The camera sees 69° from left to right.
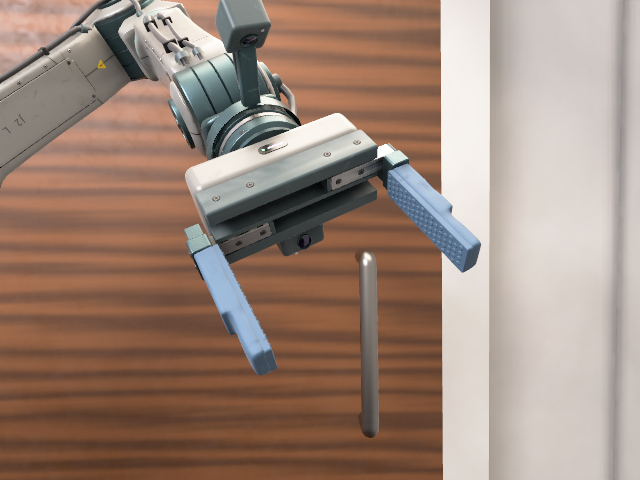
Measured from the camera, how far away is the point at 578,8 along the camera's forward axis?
41.14 inches

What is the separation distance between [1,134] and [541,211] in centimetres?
102.5

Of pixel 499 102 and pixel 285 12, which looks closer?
pixel 285 12

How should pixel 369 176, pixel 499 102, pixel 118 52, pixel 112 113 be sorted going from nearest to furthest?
1. pixel 369 176
2. pixel 118 52
3. pixel 112 113
4. pixel 499 102

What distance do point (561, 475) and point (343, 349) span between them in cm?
64.8

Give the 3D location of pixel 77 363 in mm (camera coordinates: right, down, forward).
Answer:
(-482, 245, 930)

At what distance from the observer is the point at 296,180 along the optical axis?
270 mm

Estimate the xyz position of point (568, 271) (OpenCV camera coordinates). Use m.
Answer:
(0.576, 0.073, 1.086)

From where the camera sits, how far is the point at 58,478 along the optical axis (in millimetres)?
943

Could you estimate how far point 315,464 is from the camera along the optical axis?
0.975 m

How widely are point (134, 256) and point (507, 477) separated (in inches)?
38.88

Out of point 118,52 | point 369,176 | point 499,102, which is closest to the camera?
point 369,176

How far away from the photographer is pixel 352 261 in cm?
95.1

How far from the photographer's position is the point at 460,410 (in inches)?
38.86

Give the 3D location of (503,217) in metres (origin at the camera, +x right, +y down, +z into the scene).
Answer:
(0.418, -0.051, 1.067)

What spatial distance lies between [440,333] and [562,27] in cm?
73.3

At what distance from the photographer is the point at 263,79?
347 mm

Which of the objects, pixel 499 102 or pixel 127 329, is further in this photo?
pixel 499 102

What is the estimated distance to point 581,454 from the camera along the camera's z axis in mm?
1119

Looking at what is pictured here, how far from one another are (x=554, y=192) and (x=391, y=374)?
0.557m

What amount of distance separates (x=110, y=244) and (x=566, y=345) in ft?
3.390

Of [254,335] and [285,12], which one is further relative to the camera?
[285,12]

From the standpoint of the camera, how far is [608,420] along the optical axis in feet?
3.667
